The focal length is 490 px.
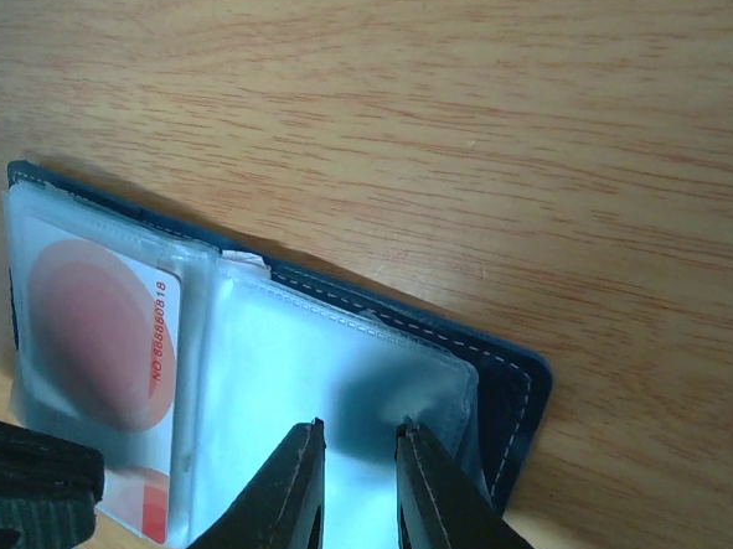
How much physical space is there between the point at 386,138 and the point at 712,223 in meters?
0.05

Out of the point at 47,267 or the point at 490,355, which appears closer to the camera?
the point at 490,355

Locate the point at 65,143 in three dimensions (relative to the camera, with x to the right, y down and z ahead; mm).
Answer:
(-85, -37, 135)

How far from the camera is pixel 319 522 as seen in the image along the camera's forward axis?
91mm

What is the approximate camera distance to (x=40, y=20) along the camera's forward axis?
0.422ft

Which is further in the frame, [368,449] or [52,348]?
[52,348]

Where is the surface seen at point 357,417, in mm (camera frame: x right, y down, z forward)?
(-2, 29, 98)

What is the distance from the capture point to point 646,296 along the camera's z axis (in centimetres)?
7.6

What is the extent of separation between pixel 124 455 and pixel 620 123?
0.14 m

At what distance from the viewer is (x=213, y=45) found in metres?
0.10

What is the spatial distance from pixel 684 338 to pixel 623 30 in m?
0.05

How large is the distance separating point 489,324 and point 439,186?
2.6 centimetres

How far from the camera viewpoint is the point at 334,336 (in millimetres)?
97

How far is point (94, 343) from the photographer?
126mm

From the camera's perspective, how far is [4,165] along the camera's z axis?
0.15 meters

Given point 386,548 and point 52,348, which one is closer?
point 386,548

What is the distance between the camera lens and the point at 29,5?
0.424 feet
